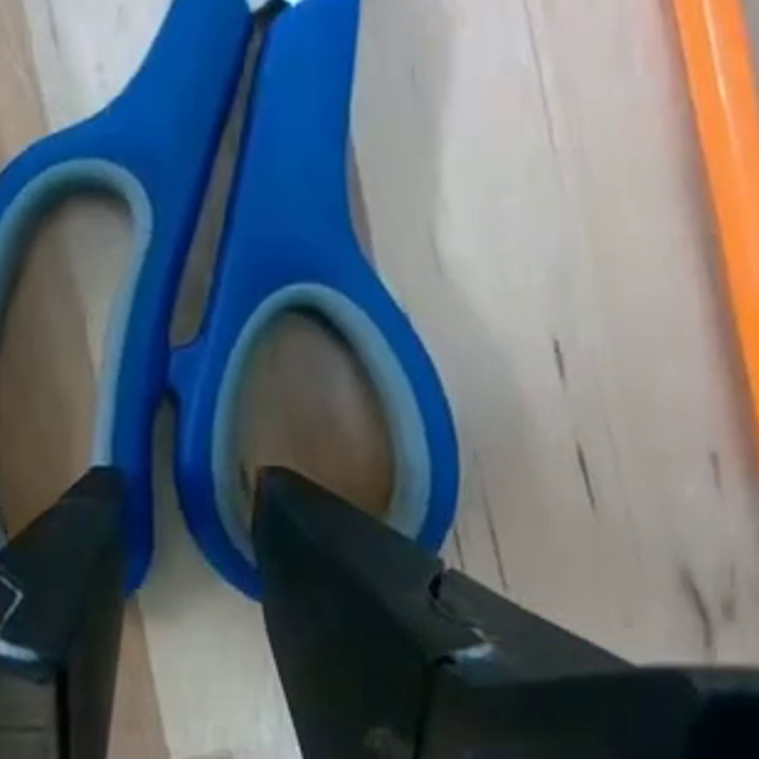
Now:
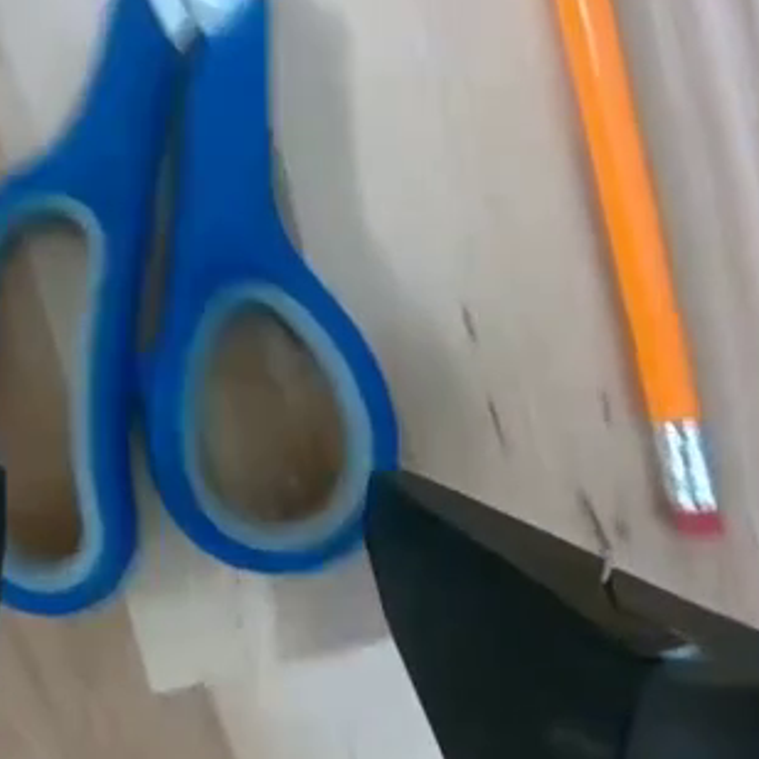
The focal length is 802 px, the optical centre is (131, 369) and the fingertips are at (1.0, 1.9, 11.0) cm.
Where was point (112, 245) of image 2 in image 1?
[159, 221]
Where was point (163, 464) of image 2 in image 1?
[191, 481]
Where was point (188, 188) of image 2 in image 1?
[251, 172]
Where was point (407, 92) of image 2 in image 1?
[504, 93]
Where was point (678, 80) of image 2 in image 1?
out of view
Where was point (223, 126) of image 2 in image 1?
[296, 109]
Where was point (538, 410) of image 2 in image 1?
[634, 465]
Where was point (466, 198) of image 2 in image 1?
[562, 217]
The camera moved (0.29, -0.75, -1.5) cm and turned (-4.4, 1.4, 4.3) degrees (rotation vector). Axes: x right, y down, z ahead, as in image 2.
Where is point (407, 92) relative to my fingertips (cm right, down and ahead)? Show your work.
Same point in image 1: (504, 93)
Lens distortion: small
Corrected for the turn = (504, 93) rotated by (4.4, -1.4, -4.3) degrees = (467, -2)
Parallax in y = -2 − 92 = -94 px
Pixels from centre = -2 − 369 = -371 px
Depth = (focal length × move down − pixels from centre × move ahead) ÷ parallax = (802 × (-0.75) − (-371) × (-1.5)) ÷ (-94) = (-601.5 − 556.5) ÷ (-94) = -1158 ÷ (-94) = 12.3 cm
Right of the camera = (x − centre x) × depth ÷ focal length = (407 − 131) × 12.3 ÷ 802 = 4.2 cm
Down from the camera = (y − centre y) × depth ÷ focal length = (92 − 369) × 12.3 ÷ 802 = -4.2 cm
Offset = (right, down, depth) − fingertips = (4.2, -4.2, 12.3) − (1.0, 1.9, 11.0) = (3.2, -6.1, 1.3) cm
Would closing now pinch that exact spot? no
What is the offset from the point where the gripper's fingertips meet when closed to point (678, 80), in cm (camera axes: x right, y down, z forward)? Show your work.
Same point in image 1: out of view, so can't triangulate
Estimated depth ≈ 12.6 cm
Right of the camera = (x − centre x) × depth ÷ focal length = (678 − 131) × 12.6 ÷ 802 = 8.6 cm
Down from the camera = (y − centre y) × depth ÷ focal length = (80 − 369) × 12.6 ÷ 802 = -4.5 cm
Offset = (right, down, depth) − fingertips = (8.6, -4.5, 12.6) − (1.0, 1.9, 11.0) = (7.6, -6.4, 1.6) cm
Would closing now pinch that exact spot? no
